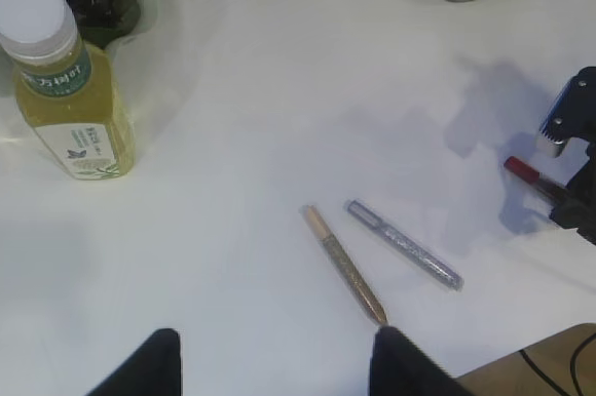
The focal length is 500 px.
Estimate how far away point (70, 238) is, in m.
0.44
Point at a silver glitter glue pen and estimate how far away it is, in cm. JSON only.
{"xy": [416, 253], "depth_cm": 47.1}
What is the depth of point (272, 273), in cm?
45.6
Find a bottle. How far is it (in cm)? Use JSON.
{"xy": [67, 91], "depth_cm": 30.5}
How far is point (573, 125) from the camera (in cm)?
37.9
